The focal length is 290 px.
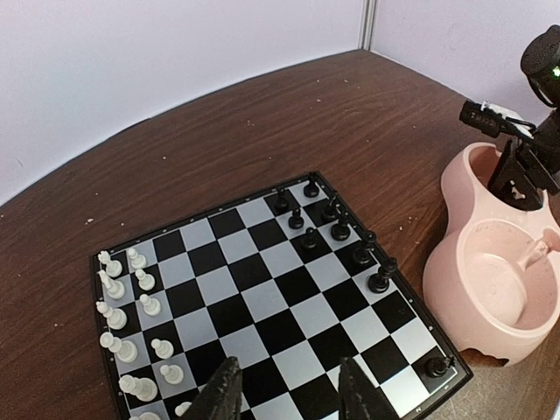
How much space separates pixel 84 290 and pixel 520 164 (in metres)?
0.49

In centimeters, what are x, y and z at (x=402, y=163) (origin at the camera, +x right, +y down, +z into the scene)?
(16.0, -7.8, 38.9)

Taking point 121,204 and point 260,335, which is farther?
point 121,204

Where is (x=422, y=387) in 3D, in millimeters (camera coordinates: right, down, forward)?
(108, 136, 195)

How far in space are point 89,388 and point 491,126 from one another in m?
0.49

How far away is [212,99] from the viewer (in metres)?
0.50

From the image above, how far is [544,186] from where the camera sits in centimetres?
23.5

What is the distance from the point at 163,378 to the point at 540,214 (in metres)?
0.43

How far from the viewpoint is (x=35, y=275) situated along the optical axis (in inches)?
10.52

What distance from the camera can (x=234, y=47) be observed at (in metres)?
0.52

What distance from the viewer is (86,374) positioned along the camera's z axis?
0.21 m

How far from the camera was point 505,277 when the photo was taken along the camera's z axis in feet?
0.86

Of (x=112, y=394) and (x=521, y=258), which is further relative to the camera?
(x=521, y=258)

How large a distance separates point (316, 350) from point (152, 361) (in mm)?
136

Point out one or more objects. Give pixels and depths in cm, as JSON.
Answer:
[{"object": "dark brown wooden bench", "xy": [262, 122], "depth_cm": 44.6}]

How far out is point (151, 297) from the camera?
0.802ft

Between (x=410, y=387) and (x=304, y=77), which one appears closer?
(x=410, y=387)

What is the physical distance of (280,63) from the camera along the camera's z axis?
0.61m
